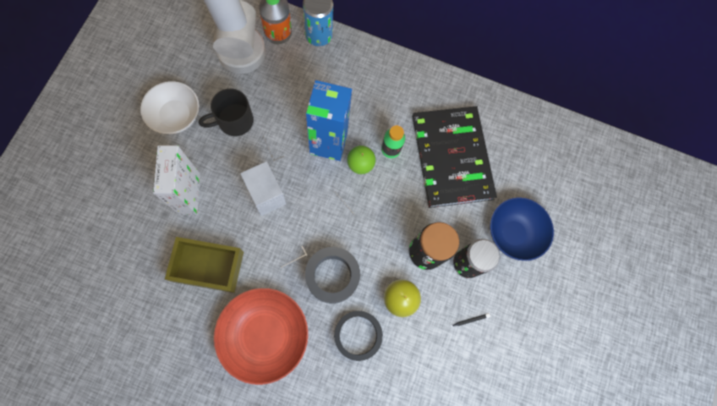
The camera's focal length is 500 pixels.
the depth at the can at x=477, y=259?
approximately 38.4 inches
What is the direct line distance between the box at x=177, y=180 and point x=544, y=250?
approximately 29.9 inches
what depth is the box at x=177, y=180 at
approximately 36.9 inches
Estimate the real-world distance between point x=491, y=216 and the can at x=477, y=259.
approximately 7.2 inches
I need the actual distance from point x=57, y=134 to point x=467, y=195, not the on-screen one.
approximately 36.3 inches
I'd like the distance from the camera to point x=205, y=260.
approximately 41.7 inches
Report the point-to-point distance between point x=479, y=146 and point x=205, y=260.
approximately 25.8 inches
